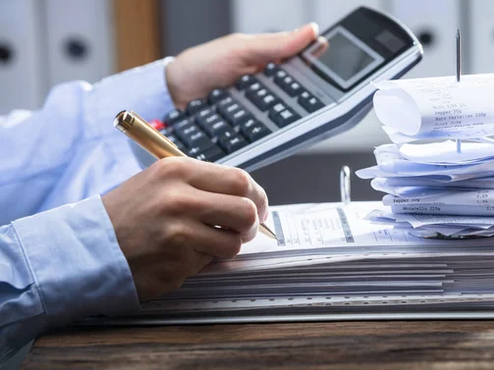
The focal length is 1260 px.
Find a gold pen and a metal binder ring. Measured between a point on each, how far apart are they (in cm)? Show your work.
Gold pen: pixel (156, 144), depth ≈ 81.9 cm
Metal binder ring: pixel (345, 185), depth ≈ 93.5 cm
Offset in the image plane ≈ 13.0 cm
Depth offset = 93.5 - 81.9 = 11.6 cm
Straight-line distance = sqrt(offset in the image plane^2 + depth offset^2) = sqrt(13.0^2 + 11.6^2) = 17.4 cm
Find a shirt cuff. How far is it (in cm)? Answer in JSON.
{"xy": [78, 262], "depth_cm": 78.7}
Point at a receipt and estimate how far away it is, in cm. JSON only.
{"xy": [456, 106], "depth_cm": 79.7}
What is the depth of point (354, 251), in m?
0.794
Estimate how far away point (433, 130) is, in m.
0.802
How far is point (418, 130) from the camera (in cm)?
79.5
